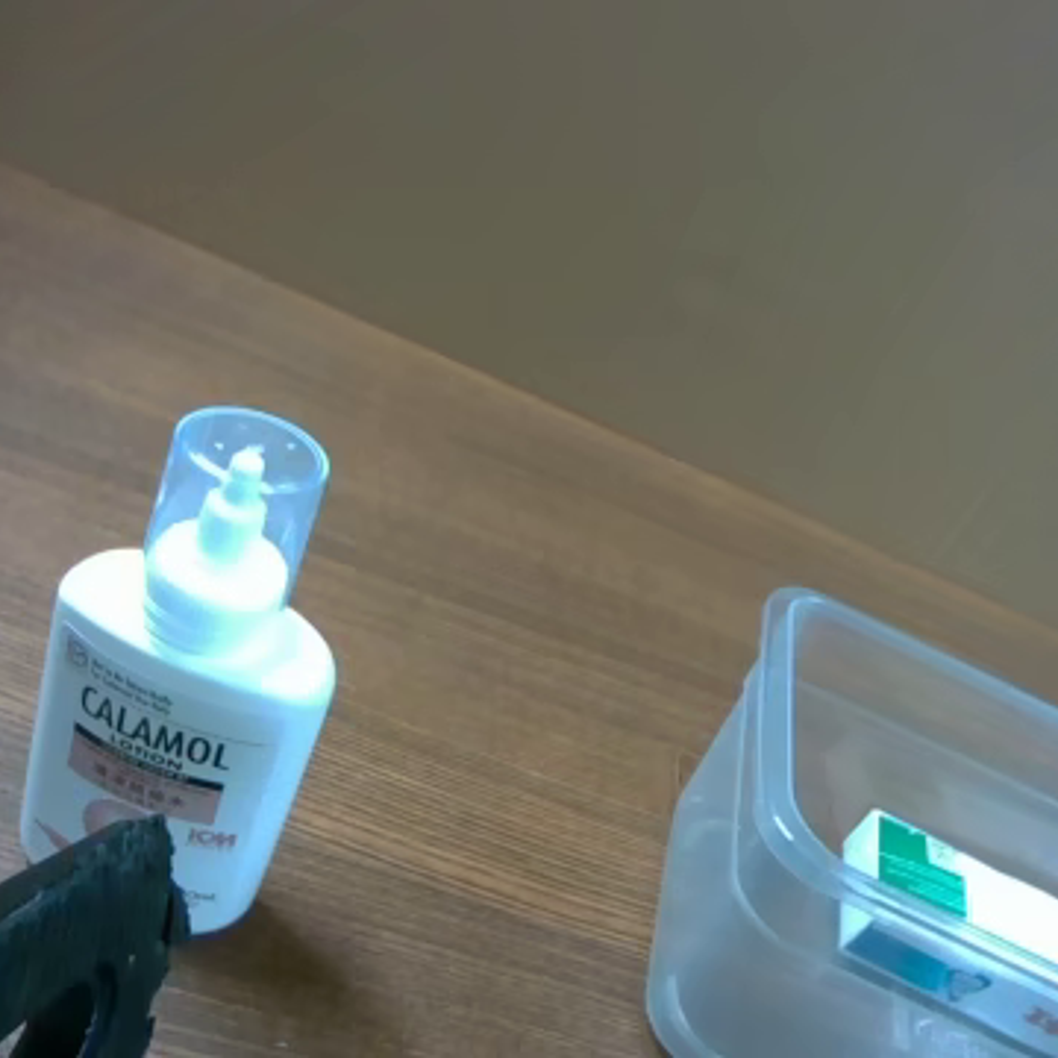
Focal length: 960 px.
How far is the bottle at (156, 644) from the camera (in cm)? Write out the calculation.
Physical size ≈ 5.9 cm
Edges: (57, 607), (329, 710)
Apparent size = √((329 − 57)² + (710 − 607)²) = 291 px
Depth = focal length × physical size ÷ apparent size = 960 × 5.9 ÷ 291 = 19.5 cm
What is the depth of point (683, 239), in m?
0.56
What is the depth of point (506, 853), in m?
0.31
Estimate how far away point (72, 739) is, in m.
0.21
